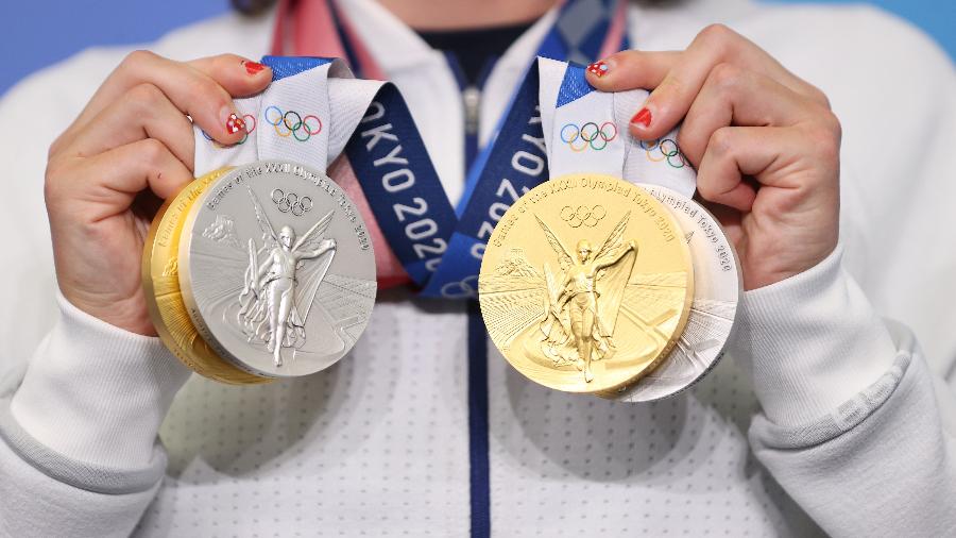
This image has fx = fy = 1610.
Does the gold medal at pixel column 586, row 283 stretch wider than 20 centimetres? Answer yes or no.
no
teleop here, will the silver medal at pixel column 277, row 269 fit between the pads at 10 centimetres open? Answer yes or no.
yes
